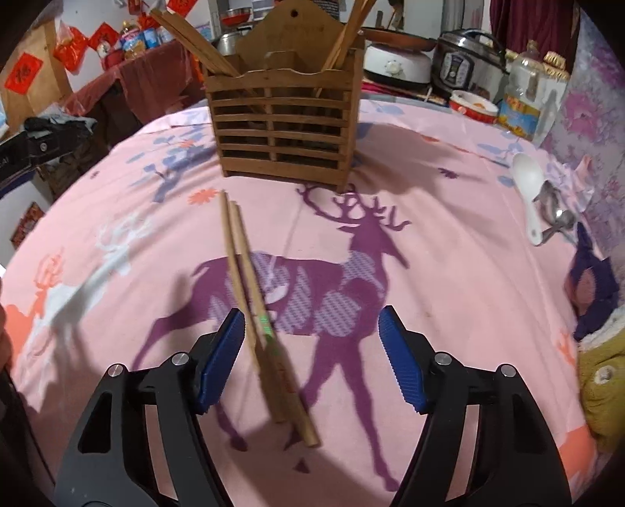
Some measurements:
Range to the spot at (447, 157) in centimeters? 28.0 cm.
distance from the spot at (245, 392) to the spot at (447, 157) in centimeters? 34.8 cm.
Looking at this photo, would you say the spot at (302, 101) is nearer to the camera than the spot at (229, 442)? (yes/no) No.
